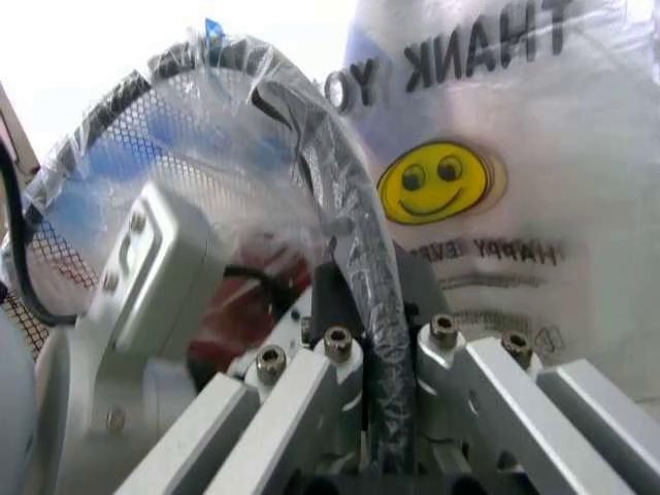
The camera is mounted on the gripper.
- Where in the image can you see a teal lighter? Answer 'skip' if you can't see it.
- skip
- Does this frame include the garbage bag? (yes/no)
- Yes
